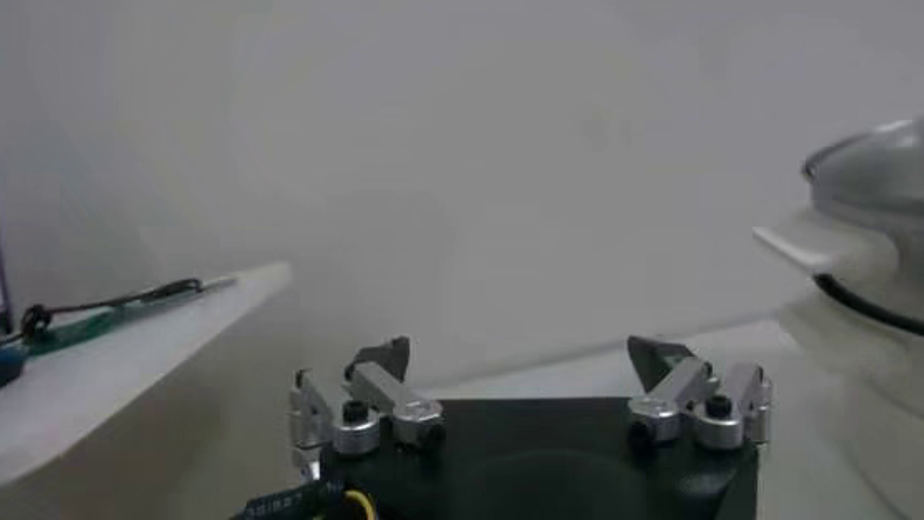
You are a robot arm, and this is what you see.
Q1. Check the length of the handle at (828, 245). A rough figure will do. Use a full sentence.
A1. A ruler laid along the handle at (828, 245) would read about 3 inches.

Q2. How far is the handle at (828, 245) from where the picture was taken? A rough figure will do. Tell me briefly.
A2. The camera depth at the handle at (828, 245) is 12 inches.

